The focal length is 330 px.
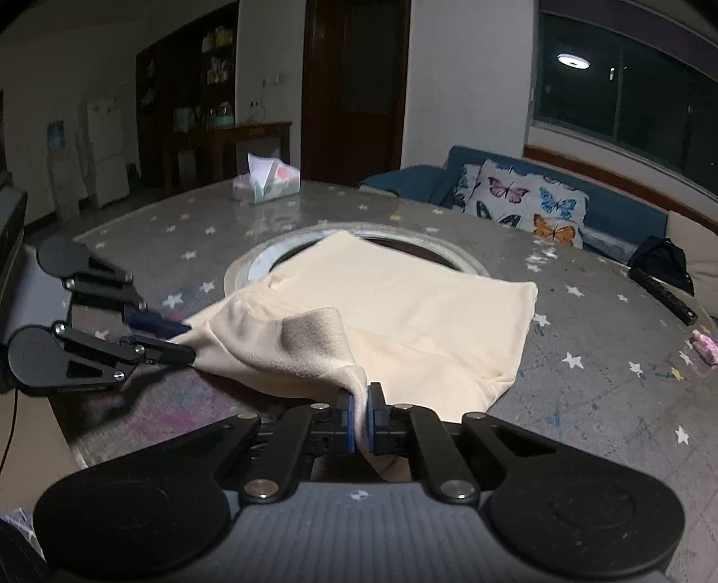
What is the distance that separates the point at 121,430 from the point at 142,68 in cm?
501.1

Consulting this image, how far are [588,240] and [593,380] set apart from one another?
1605 mm

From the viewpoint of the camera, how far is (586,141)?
171.9 cm

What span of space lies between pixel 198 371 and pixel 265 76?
289.9cm

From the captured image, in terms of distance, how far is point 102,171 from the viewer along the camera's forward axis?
289.2 cm

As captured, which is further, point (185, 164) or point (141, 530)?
point (185, 164)

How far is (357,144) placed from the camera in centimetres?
231.1

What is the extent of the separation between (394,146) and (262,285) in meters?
2.055

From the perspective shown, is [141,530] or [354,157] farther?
[354,157]

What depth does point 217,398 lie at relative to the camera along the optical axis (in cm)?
22.3

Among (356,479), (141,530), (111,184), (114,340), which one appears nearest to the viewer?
(141,530)

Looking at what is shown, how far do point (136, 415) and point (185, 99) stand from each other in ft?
12.999

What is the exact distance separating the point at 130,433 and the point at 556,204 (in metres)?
1.712

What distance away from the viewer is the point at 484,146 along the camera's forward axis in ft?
5.772

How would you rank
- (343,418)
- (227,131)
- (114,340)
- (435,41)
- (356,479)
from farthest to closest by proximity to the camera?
(227,131), (435,41), (114,340), (356,479), (343,418)

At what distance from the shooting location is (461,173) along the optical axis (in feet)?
5.675

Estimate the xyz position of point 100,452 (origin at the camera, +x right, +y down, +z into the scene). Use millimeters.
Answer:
(-180, 99, 165)

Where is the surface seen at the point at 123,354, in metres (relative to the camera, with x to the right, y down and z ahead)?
(-0.159, 0.030, 0.184)

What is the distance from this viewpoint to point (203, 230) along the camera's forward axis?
0.502 metres

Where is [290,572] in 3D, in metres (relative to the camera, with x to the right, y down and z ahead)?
(-0.010, 0.037, 0.036)

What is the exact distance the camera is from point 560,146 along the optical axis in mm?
1823

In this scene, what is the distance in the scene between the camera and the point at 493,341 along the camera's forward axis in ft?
0.923

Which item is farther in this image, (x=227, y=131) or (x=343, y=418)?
(x=227, y=131)
